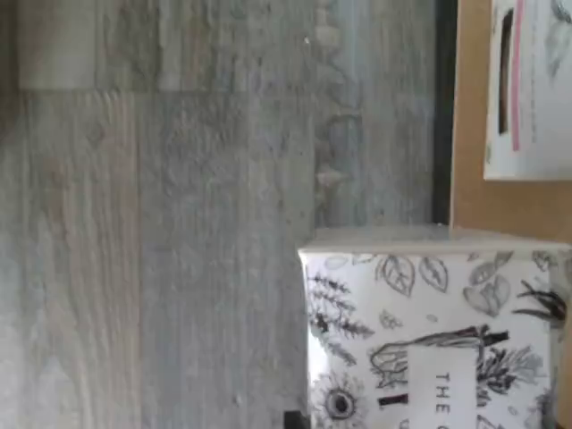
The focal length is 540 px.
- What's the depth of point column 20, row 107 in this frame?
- Around 43.6 centimeters
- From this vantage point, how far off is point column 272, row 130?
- Around 43.1 centimeters
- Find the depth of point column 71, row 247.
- Around 44.0 centimeters
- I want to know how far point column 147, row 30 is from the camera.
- Around 43.0 centimeters
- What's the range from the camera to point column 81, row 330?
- Around 44.3 centimeters
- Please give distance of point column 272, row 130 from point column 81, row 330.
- Around 22.5 centimeters
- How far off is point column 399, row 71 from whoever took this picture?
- Around 42.8 centimeters
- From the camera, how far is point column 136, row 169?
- Around 43.5 centimeters
